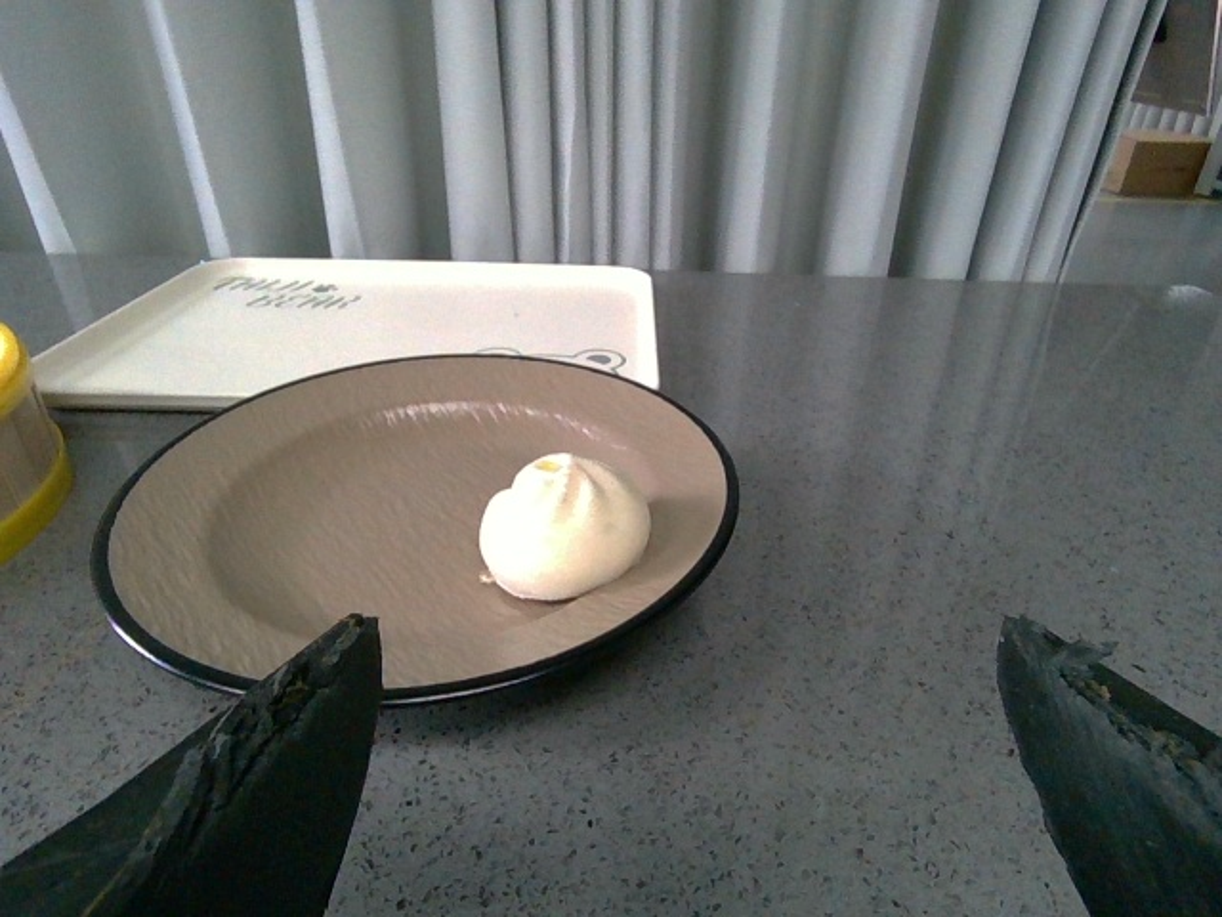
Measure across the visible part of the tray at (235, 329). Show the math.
Actual size ≈ 39.3 cm
Edge pixels: (62, 342), (652, 312)
Size in the image = √((652 - 62)² + (342 - 312)²) = 591 px
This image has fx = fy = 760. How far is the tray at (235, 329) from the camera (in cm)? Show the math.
Distance from the camera = focal length × actual size / size in the image = 760 × 39.3 / 591 = 50.5 cm
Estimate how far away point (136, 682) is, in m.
0.254
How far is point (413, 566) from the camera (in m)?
0.283
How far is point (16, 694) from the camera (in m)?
0.250
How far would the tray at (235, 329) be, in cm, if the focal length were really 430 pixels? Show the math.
Distance from the camera = focal length × actual size / size in the image = 430 × 39.3 / 591 = 28.6 cm
